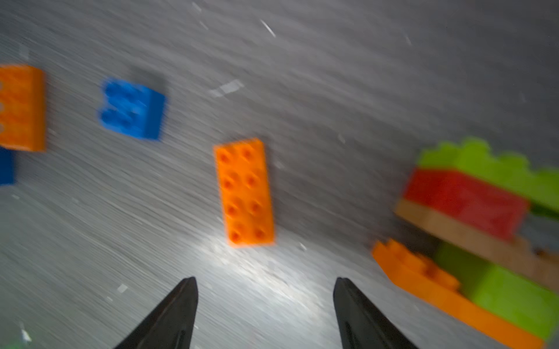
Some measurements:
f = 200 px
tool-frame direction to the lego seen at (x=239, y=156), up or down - Up
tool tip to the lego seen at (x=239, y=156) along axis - 2.1 inches
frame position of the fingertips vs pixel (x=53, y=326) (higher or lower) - Higher
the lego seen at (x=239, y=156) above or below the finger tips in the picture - Above
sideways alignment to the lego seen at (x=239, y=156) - Left 0.8 inches
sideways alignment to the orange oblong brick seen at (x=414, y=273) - Right 2.6 inches
